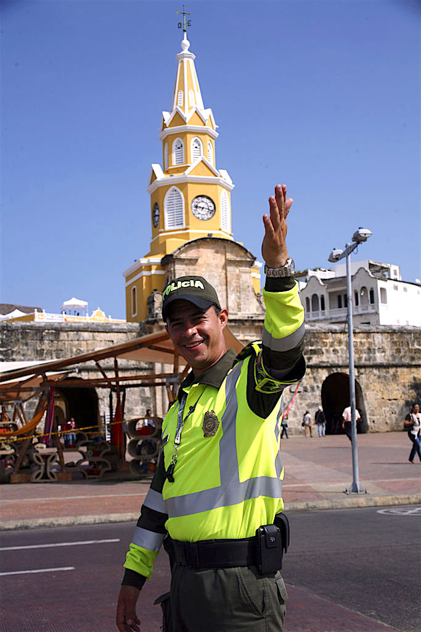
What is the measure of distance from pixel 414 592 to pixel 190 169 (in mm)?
31463

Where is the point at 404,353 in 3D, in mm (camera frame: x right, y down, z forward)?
(8836, 1725, 29359)

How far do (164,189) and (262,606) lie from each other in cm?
3418

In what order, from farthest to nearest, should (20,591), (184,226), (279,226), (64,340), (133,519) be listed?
(184,226)
(64,340)
(133,519)
(20,591)
(279,226)

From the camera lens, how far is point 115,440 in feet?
54.1

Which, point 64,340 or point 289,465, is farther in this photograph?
point 64,340

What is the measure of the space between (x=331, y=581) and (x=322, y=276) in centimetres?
6145

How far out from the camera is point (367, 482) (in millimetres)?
12633

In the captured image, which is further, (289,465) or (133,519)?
(289,465)

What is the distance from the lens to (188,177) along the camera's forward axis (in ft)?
114

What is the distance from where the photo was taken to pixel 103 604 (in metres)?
5.36

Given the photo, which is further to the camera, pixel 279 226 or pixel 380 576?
pixel 380 576

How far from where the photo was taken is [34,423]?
14.3m

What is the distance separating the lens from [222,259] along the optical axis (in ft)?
97.8

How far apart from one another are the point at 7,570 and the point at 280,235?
19.0 feet

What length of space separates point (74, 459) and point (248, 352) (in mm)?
20554

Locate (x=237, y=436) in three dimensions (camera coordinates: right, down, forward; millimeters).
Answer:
(96, 438, 2346)

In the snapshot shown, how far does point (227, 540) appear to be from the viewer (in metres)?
2.27

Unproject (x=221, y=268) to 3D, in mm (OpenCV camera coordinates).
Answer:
(513, -2179, 29812)

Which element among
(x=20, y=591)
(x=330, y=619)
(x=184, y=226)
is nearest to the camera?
(x=330, y=619)

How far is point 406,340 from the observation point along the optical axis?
2958cm

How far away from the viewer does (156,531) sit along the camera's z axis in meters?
2.68

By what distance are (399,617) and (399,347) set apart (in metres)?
25.5
